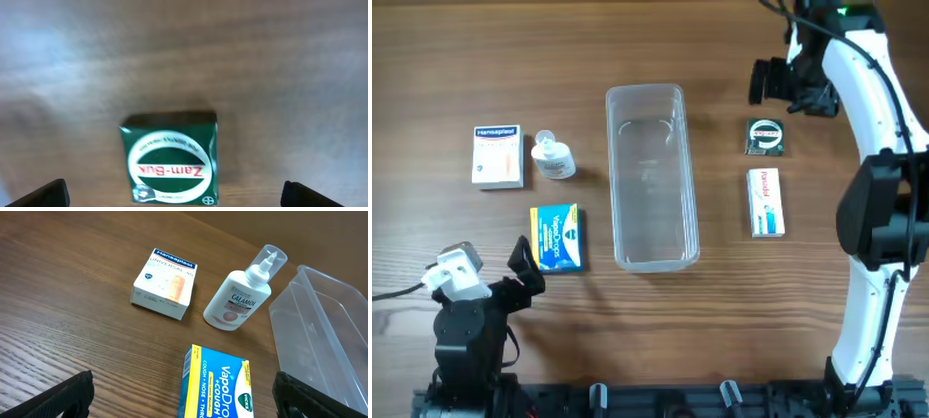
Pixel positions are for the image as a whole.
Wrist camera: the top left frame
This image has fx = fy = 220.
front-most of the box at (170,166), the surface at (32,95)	the box at (170,166)
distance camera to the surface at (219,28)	14.8 cm
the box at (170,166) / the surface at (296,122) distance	9.6 cm
